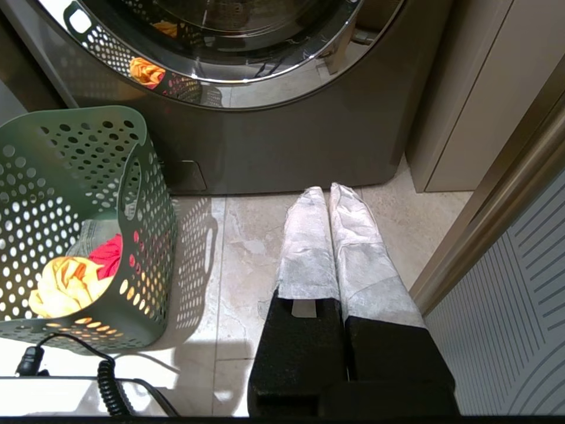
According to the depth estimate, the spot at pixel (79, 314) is 0.52 m from the camera.
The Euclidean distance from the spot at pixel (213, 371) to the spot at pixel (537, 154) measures 0.66 m.
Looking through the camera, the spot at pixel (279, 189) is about 0.92 m away.
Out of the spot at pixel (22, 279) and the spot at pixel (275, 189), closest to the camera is the spot at pixel (22, 279).
